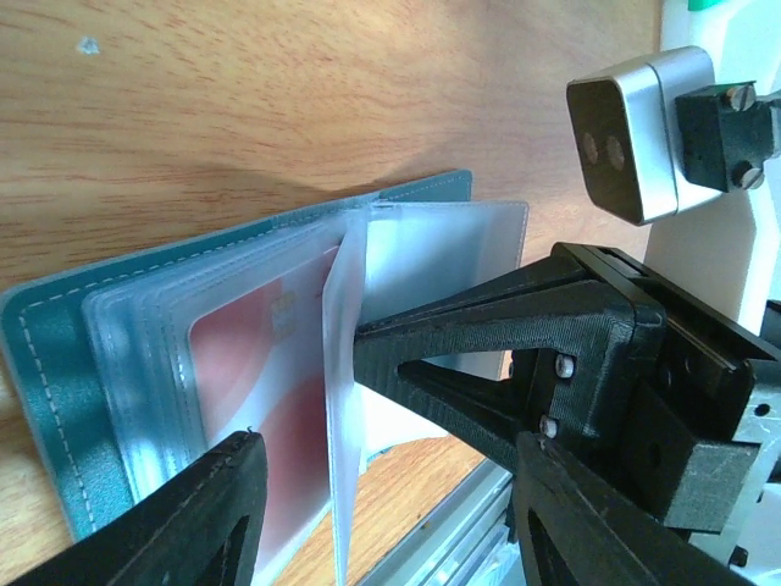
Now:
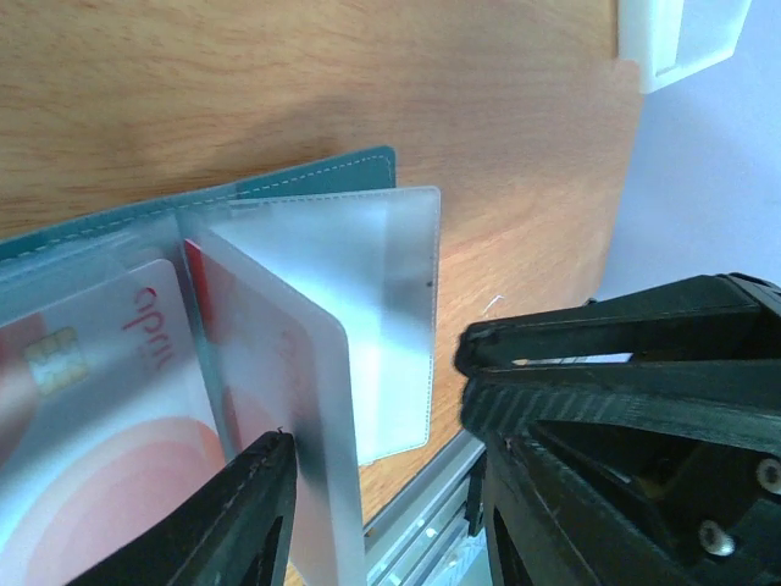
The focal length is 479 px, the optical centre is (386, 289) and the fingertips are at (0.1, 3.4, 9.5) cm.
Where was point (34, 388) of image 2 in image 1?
[273, 331]
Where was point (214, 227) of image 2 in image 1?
[369, 223]
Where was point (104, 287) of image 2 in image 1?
[311, 263]
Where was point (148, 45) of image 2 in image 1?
[353, 86]
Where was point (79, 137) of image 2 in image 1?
[308, 150]
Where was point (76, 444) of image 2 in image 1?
[286, 380]
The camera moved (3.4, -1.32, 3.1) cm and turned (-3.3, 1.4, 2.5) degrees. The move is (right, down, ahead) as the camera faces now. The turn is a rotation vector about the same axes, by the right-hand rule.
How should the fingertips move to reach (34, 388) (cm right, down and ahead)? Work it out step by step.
In image 1: (273, 331)
Lens distortion: small
Corrected for the turn = (273, 331) rotated by (3.3, -1.4, -2.5) degrees = (262, 309)
Disparity in x = 262 - 34 = 228 px
Pixels from centre = 262 - 386 = -124 px
Depth = (focal length * move right - pixels from centre * move ahead) / disparity = (479 * 3.4 - (-124) * 3.1) / 228 = (1628.6 - (-384.4)) / 228 = 2013 / 228 = 8.8 cm
Right of the camera = (x - centre x) * depth / focal length = (34 - 386) * 8.8 / 479 = -6.5 cm
Down from the camera = (y - centre y) * depth / focal length = (388 - 289) * 8.8 / 479 = 1.8 cm
Offset = (right, down, depth) - fingertips = (-6.5, 1.8, 8.8) - (0.1, 3.4, 9.5) = (-6.6, -1.6, -0.7) cm
Between the fingers? no
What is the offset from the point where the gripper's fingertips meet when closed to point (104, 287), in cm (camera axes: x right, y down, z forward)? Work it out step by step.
In image 1: (311, 263)
Lens distortion: small
Corrected for the turn = (311, 263) rotated by (3.3, -1.4, -2.5) degrees = (297, 239)
Disparity in x = 297 - 104 = 193 px
Pixels from centre = 297 - 386 = -89 px
Depth = (focal length * move right - pixels from centre * move ahead) / disparity = (479 * 3.4 - (-89) * 3.1) / 193 = (1628.6 - (-275.9)) / 193 = 1904.5 / 193 = 9.9 cm
Right of the camera = (x - centre x) * depth / focal length = (104 - 386) * 9.9 / 479 = -5.8 cm
Down from the camera = (y - centre y) * depth / focal length = (287 - 289) * 9.9 / 479 = 0.0 cm
Offset = (right, down, depth) - fingertips = (-5.8, 0.0, 9.9) - (0.1, 3.4, 9.5) = (-5.9, -3.4, 0.4) cm
Between the fingers? no
